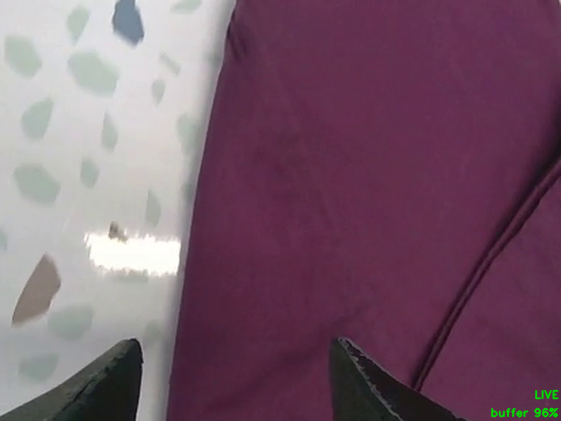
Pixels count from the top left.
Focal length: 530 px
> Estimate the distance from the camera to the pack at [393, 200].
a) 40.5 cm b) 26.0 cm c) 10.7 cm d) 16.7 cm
b)
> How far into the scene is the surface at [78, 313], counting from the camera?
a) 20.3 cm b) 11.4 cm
a)
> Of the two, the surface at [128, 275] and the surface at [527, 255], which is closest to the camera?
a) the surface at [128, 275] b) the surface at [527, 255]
a)
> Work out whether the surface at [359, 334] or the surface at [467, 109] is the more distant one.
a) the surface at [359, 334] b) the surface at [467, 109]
b)
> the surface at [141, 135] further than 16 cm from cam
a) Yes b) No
a)
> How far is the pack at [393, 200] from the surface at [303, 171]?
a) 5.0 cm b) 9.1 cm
a)
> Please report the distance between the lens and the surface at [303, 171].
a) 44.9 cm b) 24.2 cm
b)
